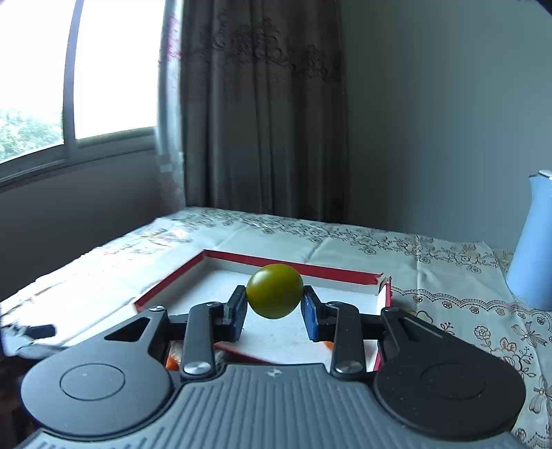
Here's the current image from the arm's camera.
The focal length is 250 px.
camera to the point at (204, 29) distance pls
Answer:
26.3 in
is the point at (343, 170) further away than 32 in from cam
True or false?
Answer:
True
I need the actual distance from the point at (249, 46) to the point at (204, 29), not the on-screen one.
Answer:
7.7 in
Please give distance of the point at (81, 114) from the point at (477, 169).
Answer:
61.0 in
